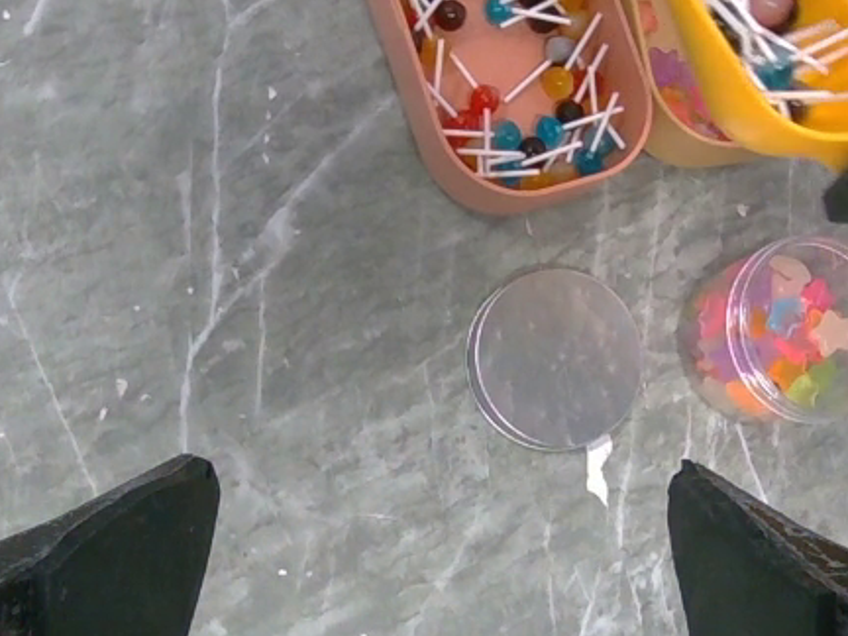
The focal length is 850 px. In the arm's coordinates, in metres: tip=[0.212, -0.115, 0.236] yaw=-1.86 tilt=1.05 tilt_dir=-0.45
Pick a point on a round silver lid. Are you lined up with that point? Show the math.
Round silver lid: at (552, 354)
Spot straight below the gripper: (314, 482)
Offset right in the picture ≈ 0.108 m
Offset up in the picture ≈ 0.061 m
Picture right, in the arm's axes = (cos(yaw), sin(yaw)) = (cos(-1.86), sin(-1.86)) = (-0.285, -0.958)
Picture up, in the arm's axes = (-sin(yaw), cos(yaw)) = (0.958, -0.285)
Move = offset right · picture right + offset up · picture up = 0.108 · (-0.285, -0.958) + 0.061 · (0.958, -0.285) = (0.028, -0.121) m
Goal = tip + move = (0.212, -0.115) + (0.028, -0.121) = (0.240, -0.236) m
Length of the move = √(0.028² + (-0.121)²) = 0.124 m
Lined up (within 0.02 m)? 0.124 ≥ 0.02, so no
